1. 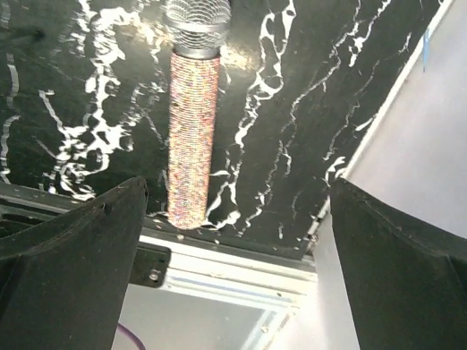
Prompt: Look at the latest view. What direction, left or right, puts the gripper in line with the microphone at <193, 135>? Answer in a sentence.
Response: To grasp the microphone at <193, 135>, the jaws have to slide left.

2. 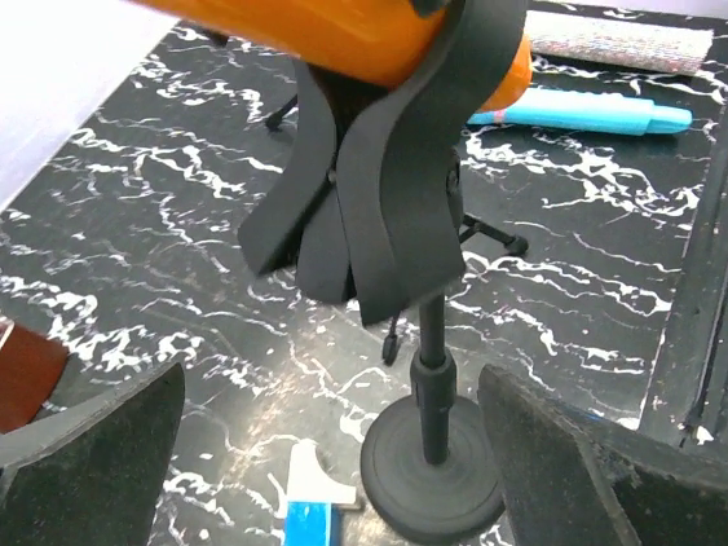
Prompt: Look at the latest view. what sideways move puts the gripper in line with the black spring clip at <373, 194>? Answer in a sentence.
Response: The arm's lateral step to align the jaws with the black spring clip at <373, 194> is 1.0 cm right.

